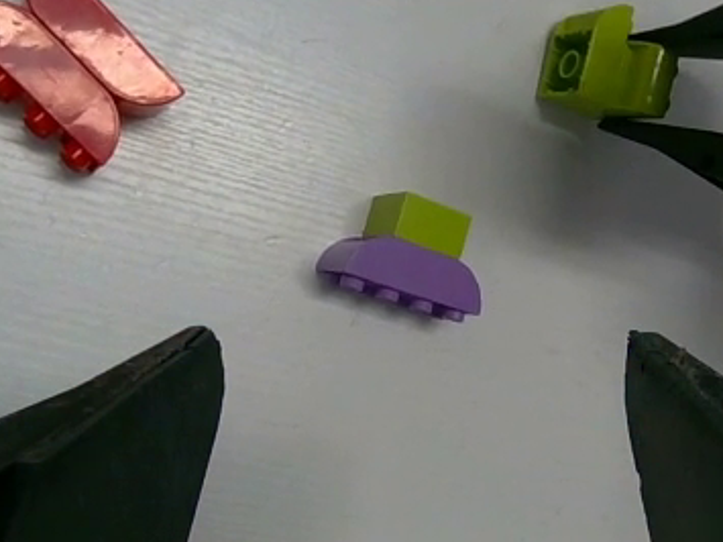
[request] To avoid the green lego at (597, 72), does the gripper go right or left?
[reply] Left.
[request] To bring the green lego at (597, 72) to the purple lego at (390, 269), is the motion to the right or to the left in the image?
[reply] Left.
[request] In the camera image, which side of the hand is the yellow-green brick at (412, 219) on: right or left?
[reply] Left.
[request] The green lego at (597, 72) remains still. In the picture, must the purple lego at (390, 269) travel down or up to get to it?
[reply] Up.
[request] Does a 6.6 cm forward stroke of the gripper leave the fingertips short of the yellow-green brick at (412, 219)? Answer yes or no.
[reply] Yes.
